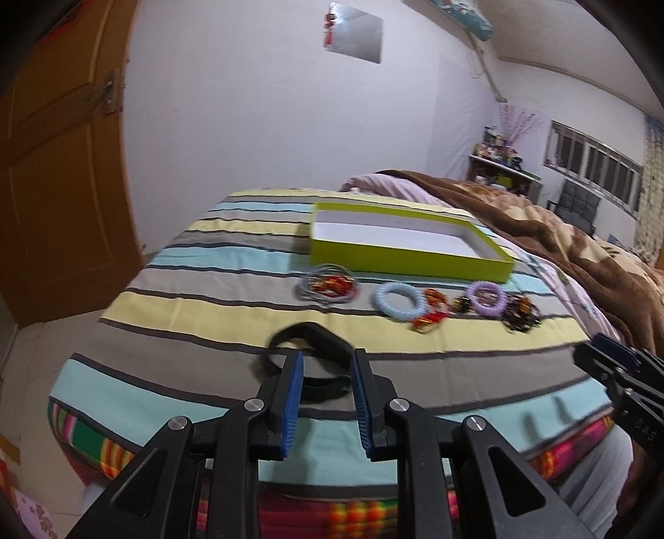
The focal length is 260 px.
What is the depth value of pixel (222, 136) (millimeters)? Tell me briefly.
The depth of pixel (222, 136) is 1039 millimeters.
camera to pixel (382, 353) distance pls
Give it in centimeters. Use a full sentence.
Seen from the camera, pixel (382, 353) lies at a depth of 19.1 centimeters.
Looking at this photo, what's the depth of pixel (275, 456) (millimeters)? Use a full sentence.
From the viewpoint of this photo, pixel (275, 456) is 64 millimeters away.
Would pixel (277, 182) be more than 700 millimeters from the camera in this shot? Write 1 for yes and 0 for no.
1
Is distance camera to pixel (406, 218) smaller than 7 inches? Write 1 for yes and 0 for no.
0
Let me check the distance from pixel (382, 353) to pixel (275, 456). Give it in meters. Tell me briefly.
As the crow flies, pixel (382, 353) to pixel (275, 456) is 0.139 meters.
